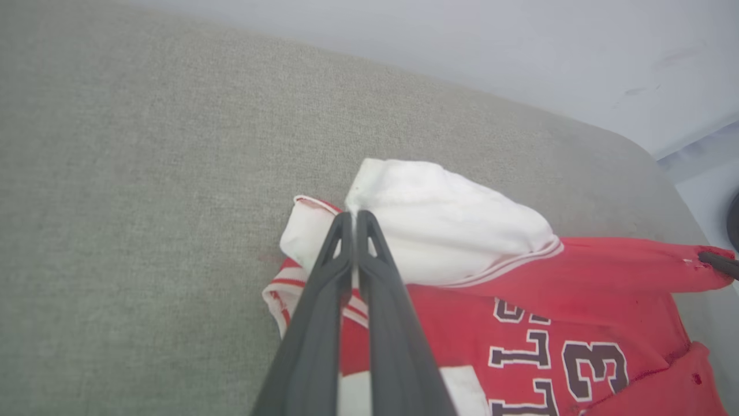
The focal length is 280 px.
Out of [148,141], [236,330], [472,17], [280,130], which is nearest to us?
[236,330]

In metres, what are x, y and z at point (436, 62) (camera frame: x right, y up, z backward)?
(0.129, 0.251, -0.529)

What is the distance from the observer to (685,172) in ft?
3.06

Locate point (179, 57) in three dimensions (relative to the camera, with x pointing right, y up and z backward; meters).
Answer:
(-0.164, 0.122, -0.244)

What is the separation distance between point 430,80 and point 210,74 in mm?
256

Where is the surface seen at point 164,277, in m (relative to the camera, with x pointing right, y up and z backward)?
(-0.113, -0.045, -0.156)

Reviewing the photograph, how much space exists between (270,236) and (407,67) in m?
0.46

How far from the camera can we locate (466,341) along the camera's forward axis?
0.20m

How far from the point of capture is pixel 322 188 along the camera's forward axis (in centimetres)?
21.8

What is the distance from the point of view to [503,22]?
476 mm

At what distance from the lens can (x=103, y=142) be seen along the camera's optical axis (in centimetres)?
18.1

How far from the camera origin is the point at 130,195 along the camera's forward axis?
0.17m

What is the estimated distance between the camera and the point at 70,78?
0.20 metres

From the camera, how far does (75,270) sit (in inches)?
5.66

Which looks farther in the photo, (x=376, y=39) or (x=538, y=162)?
(x=376, y=39)

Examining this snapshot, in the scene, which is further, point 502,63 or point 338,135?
point 502,63

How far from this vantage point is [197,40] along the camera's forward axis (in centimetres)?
26.4

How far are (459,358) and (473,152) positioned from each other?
8.00 inches

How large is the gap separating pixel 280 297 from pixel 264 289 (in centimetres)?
1.2

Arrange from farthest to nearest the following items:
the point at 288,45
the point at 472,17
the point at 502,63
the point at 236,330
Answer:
1. the point at 502,63
2. the point at 472,17
3. the point at 288,45
4. the point at 236,330

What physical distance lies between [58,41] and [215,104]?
138 millimetres

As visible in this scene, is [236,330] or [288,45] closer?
[236,330]

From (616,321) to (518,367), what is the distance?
133 millimetres
